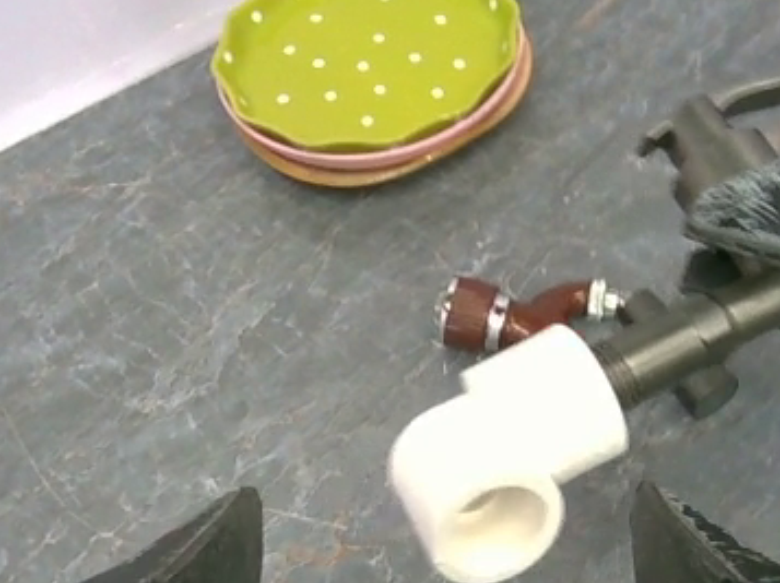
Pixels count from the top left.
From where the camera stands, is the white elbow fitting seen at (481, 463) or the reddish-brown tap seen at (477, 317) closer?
the white elbow fitting

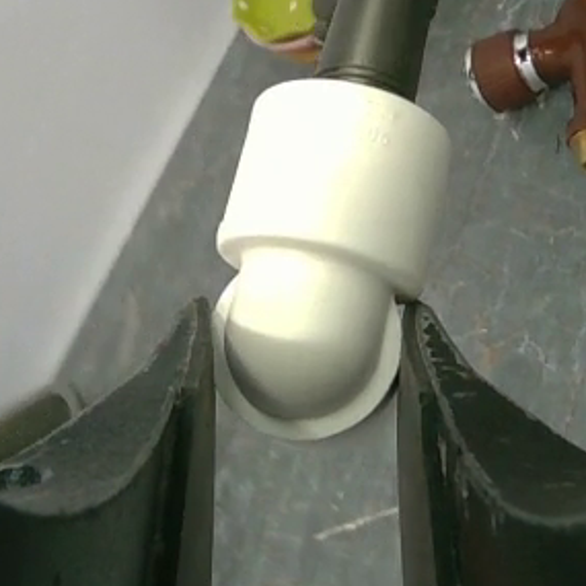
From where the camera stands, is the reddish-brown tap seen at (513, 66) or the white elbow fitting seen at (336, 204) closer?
the white elbow fitting

